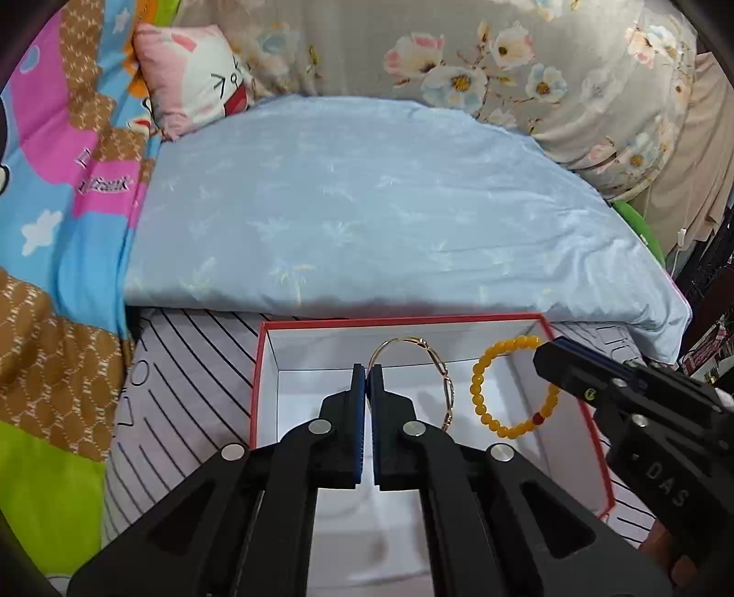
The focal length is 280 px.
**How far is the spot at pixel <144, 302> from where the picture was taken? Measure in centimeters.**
20.9 centimeters

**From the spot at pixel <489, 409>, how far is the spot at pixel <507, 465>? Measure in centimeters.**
18.0 centimeters

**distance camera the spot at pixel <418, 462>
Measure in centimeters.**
6.7 centimeters

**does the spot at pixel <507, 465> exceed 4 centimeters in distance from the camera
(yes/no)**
yes

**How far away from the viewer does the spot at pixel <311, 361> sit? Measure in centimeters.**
21.1 centimeters

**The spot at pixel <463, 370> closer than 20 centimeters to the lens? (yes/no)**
no

